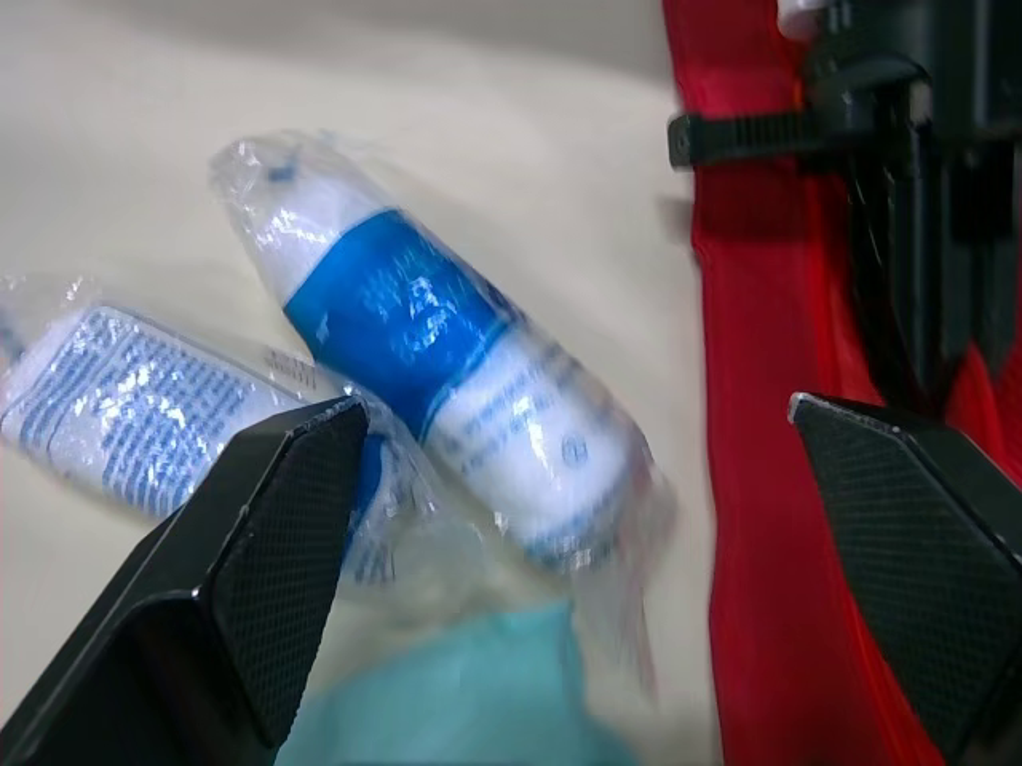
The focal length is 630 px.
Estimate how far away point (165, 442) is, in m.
0.128
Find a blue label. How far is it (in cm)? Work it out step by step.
Position in the image: (392, 311)
Edge pixels: (324, 259), (470, 373)
Size in pixels = sqrt((470 - 324)^2 + (373 - 259)^2) = 185 px
Physical size ≈ 4.2 cm
Distance = focal length * physical size / size in pixels = 630 * 4.2 / 185 = 14.3 cm
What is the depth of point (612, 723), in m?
0.137
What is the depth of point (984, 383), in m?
0.143
